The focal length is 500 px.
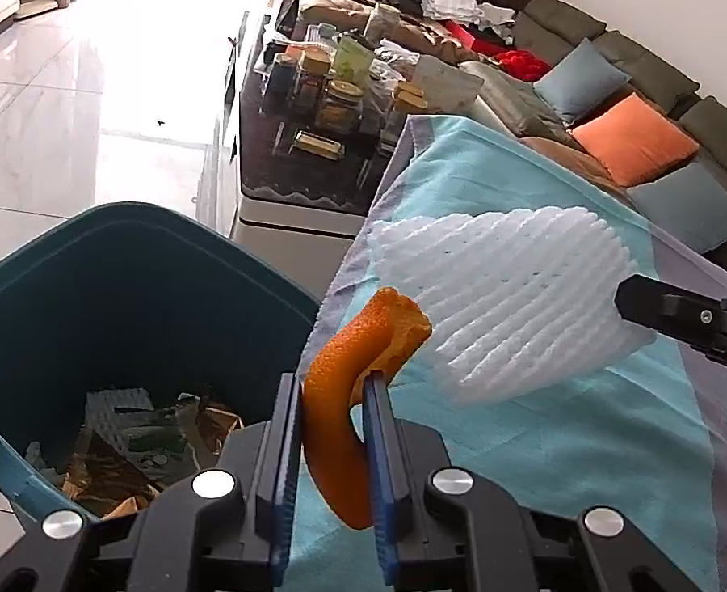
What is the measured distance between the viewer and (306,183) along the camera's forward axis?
0.92m

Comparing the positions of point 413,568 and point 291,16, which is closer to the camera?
point 413,568

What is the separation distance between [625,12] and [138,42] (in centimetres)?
274.8

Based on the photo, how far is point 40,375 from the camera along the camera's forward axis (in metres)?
0.28

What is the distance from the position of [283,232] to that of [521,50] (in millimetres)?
2313

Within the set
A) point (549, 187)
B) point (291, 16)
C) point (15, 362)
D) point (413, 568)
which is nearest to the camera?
point (413, 568)

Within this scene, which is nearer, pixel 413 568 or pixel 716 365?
pixel 413 568

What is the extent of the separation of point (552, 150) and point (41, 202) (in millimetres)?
1705

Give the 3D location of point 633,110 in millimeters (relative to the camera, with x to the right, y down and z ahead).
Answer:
(1162, -759, 1786)

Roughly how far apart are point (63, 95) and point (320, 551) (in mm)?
2012

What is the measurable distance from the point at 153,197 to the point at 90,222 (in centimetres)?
120.1

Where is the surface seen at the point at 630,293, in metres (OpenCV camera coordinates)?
(0.105, 0.001, 0.176)

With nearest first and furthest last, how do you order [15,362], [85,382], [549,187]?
[15,362] < [85,382] < [549,187]

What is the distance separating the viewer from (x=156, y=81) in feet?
6.17

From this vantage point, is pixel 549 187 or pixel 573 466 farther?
pixel 549 187

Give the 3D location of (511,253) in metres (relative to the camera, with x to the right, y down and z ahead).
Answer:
(0.057, -0.016, 0.184)

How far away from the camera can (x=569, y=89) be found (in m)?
2.08

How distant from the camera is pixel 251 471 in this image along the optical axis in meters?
0.09

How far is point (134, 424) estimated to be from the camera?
0.29 meters

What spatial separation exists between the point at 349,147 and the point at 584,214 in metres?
0.93

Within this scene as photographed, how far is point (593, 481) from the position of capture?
0.20 metres

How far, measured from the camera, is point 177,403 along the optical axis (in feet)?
1.10

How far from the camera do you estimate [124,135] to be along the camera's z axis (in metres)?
1.53
